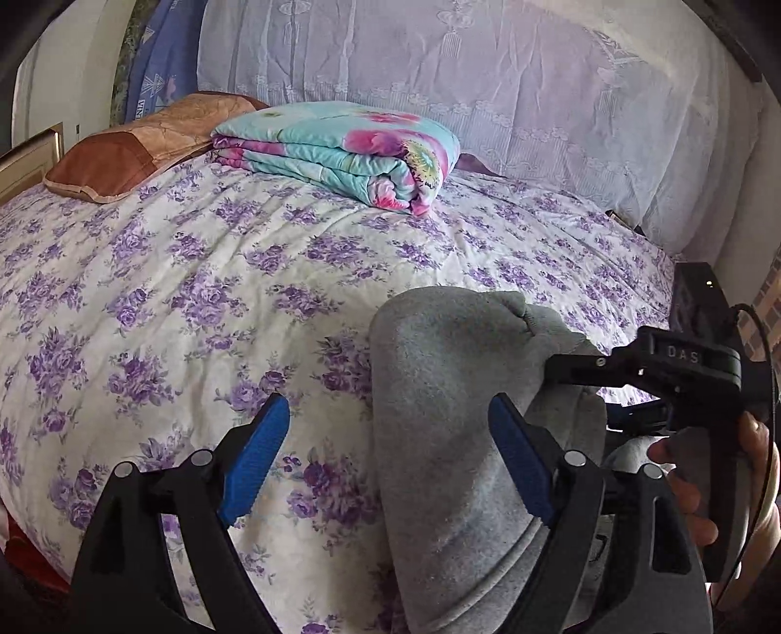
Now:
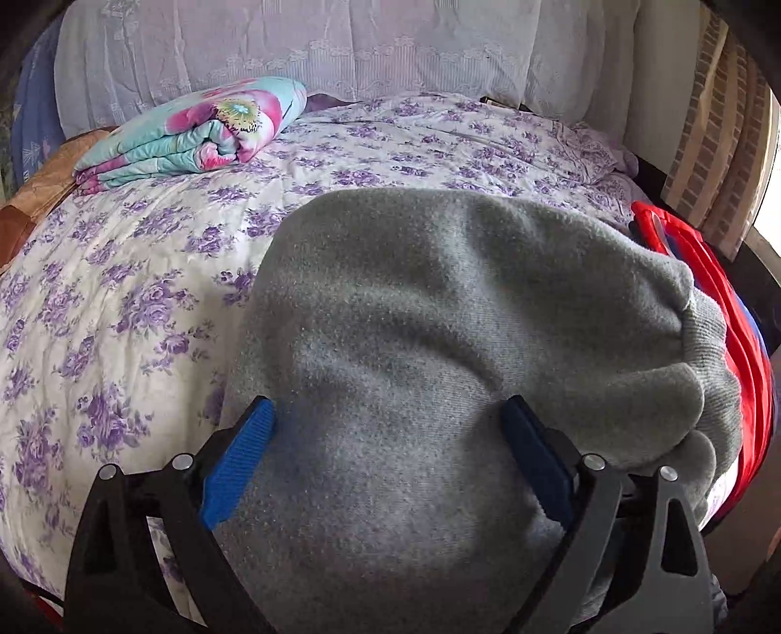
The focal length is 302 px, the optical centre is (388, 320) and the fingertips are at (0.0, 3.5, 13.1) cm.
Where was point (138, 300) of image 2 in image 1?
[344, 352]
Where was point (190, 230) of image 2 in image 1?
[389, 288]
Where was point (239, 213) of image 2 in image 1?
[431, 285]
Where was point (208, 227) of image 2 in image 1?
[405, 290]
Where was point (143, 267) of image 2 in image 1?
[338, 310]
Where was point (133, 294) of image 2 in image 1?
[335, 342]
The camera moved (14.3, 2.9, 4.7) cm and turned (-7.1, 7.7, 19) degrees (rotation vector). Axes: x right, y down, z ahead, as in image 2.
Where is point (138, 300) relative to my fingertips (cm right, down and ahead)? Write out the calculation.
Match in image 1: (344, 352)
Lens distortion: too large to triangulate
Depth ≈ 17.2 cm
Right of the camera ≈ -19.3 cm
Down from the camera ≈ -1.5 cm
Offset = (right, down, depth) − fingertips = (-19.3, -1.5, 17.2) − (0.0, 3.5, 13.1) = (-19.3, -5.0, 4.1) cm
Would closing now pinch that exact spot? no
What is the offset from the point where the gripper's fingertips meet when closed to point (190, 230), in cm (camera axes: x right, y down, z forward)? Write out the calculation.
Match in image 1: (389, 288)
Lens distortion: too large to triangulate
Depth ≈ 24.4 cm
Right of the camera ≈ -19.8 cm
Down from the camera ≈ -9.0 cm
Offset = (right, down, depth) − fingertips = (-19.8, -9.0, 24.4) − (0.0, 3.5, 13.1) = (-19.8, -12.5, 11.3) cm
Would closing now pinch that exact spot? no
